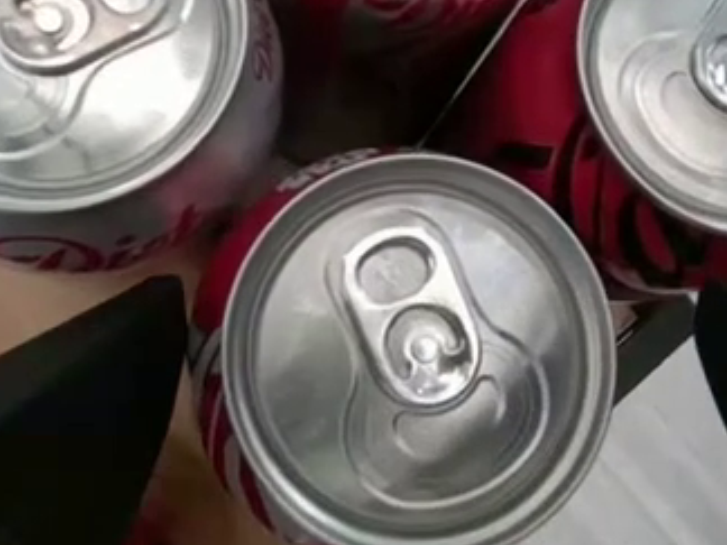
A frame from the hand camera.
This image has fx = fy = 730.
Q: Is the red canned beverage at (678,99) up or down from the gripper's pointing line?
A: up
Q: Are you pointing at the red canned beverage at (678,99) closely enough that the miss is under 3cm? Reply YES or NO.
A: NO
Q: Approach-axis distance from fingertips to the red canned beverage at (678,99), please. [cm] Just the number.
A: 0.5
